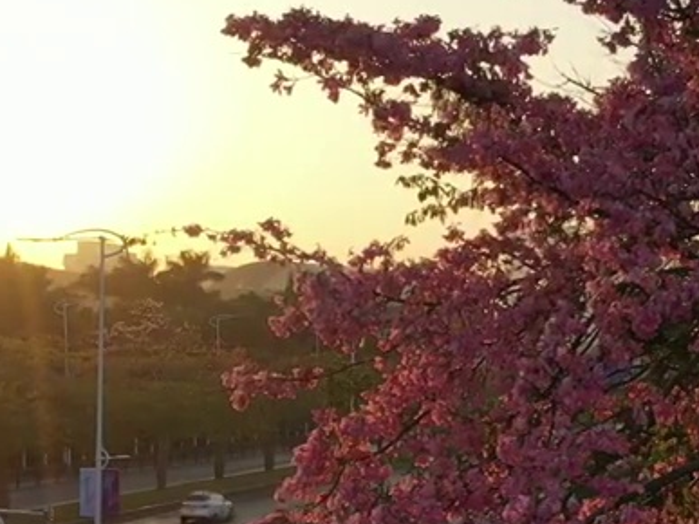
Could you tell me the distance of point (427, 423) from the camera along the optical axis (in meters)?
9.07

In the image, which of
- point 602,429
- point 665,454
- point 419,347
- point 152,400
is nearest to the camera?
point 602,429

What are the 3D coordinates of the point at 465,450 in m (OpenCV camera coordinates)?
(0.65, 1.07, 8.63)

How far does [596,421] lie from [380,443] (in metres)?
1.34

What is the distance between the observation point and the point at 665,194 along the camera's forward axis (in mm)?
8207

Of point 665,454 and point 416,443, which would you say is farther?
point 665,454

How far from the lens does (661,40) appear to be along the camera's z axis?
9.56 metres

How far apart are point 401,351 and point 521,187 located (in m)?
1.22

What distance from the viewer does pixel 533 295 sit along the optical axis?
8659 mm

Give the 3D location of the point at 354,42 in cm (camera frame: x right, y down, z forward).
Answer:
(5, -129, 936)

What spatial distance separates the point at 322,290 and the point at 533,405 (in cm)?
169

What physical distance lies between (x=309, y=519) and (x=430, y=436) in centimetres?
107

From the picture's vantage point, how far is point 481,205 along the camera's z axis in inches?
385

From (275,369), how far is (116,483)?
98.0ft

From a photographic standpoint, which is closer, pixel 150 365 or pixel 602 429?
pixel 602 429

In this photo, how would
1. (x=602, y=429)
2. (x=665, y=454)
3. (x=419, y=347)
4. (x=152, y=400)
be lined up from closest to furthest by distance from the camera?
1. (x=602, y=429)
2. (x=419, y=347)
3. (x=665, y=454)
4. (x=152, y=400)

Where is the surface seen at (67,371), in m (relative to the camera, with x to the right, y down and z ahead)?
(-11.31, 4.57, 65.26)

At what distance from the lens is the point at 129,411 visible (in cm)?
6642

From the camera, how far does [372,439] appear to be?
9.30 m

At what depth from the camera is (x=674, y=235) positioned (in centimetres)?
809

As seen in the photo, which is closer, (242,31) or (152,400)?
(242,31)

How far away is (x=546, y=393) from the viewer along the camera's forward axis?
8.12 metres

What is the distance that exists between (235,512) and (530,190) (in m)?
53.7
